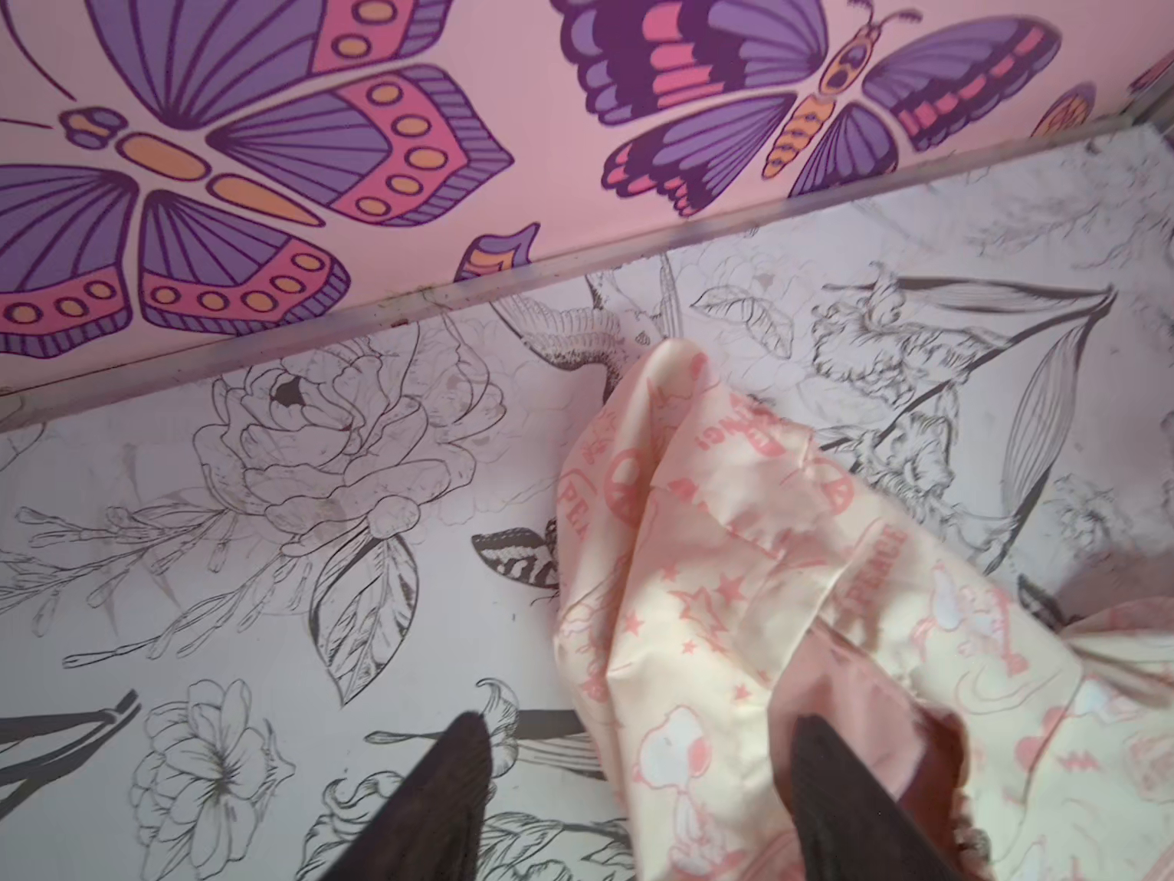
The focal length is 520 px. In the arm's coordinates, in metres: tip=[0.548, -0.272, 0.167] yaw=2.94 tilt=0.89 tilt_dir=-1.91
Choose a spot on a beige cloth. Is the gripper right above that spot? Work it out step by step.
Beige cloth: pixel (1162, 736)
Spot straight below the gripper: (598, 715)
Offset right in the picture ≈ 0.266 m
Offset up in the picture ≈ -0.011 m
Picture right, in the arm's axes = (cos(yaw), sin(yaw)) = (cos(2.94), sin(2.94)) = (-0.980, 0.200)
Picture up, in the arm's axes = (-sin(yaw), cos(yaw)) = (-0.200, -0.980)
Move = offset right × picture right + offset up × picture up = 0.266 × (-0.980, 0.200) + (-0.011) × (-0.200, -0.980) = (-0.258, 0.064) m
New position = tip + move = (0.548, -0.272) + (-0.258, 0.064) = (0.290, -0.208) m
Distance to move = √((-0.258)² + 0.064²) = 0.266 m
Lined up (within 0.02 m)? 0.266 ≥ 0.02, so no
